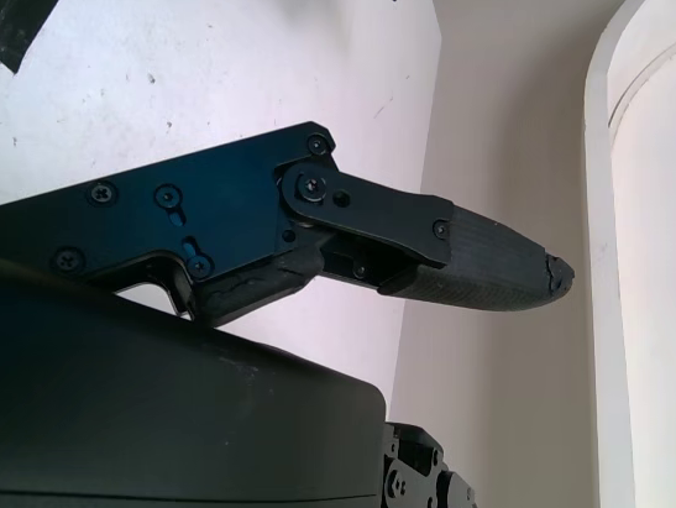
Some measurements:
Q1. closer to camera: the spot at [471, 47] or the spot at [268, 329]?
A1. The spot at [268, 329] is nearer.

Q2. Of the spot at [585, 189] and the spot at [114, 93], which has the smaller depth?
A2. That's the spot at [114, 93].

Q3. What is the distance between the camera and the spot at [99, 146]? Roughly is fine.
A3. 249mm.

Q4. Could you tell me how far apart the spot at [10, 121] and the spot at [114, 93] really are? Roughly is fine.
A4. Around 61mm.

